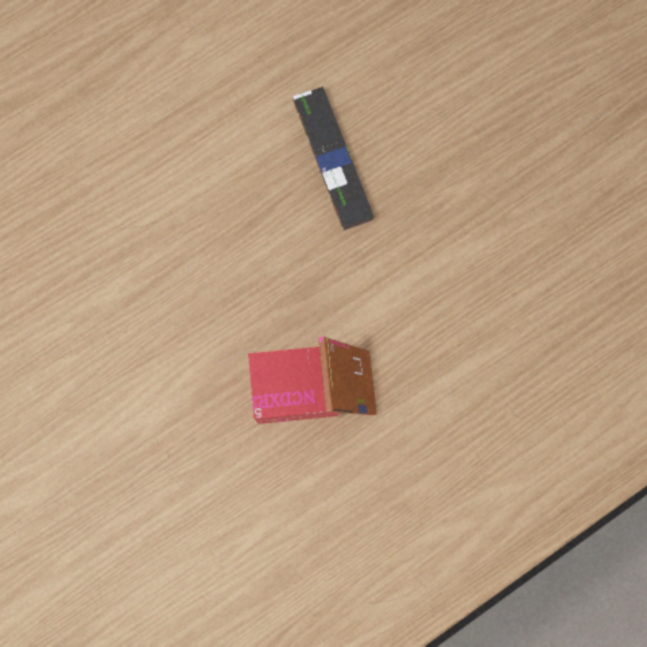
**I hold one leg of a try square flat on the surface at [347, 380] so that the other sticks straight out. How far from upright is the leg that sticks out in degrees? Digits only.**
69

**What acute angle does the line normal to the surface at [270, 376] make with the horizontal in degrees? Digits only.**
90

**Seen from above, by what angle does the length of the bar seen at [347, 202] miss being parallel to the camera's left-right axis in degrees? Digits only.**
70

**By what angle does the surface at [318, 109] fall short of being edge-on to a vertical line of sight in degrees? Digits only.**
90

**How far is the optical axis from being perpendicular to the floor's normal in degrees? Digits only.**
80

